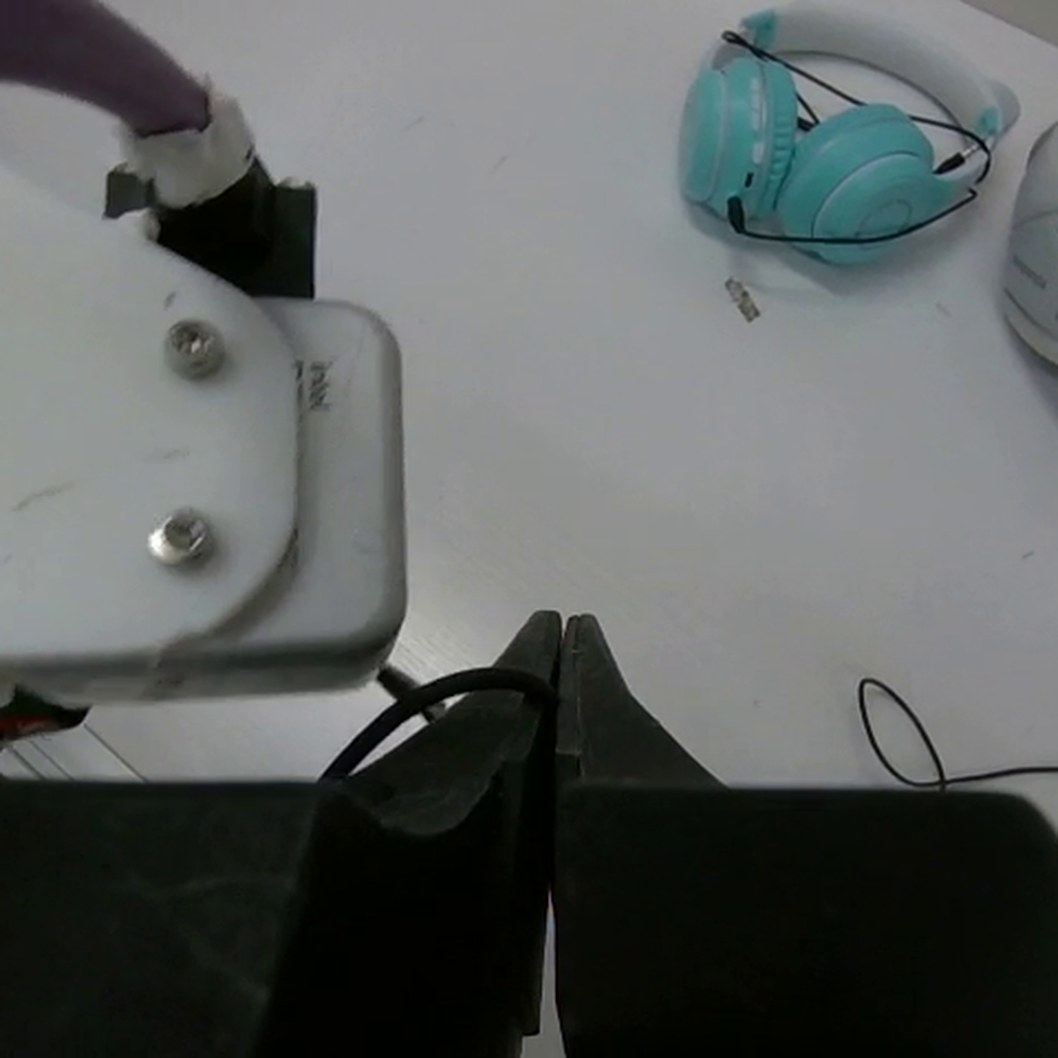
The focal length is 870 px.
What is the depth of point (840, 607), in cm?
41.9
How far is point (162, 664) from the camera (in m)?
0.084
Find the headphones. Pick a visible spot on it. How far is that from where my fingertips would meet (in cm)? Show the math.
Where the fingertips would meet: pixel (562, 634), depth: about 14.9 cm
Headphones: pixel (849, 181), depth: about 44.1 cm
Ahead = object depth - fingertip depth = 44.1 - 14.9 = 29.2 cm
Right of the fingertips: about 13.5 cm
Down from the fingertips: about -19.4 cm
Straight-line distance = sqrt(ahead^2 + right^2 + down^2) = sqrt(29.2^2 + 13.5^2 + (-19.4)^2) = 37.6 cm
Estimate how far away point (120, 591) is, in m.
0.079
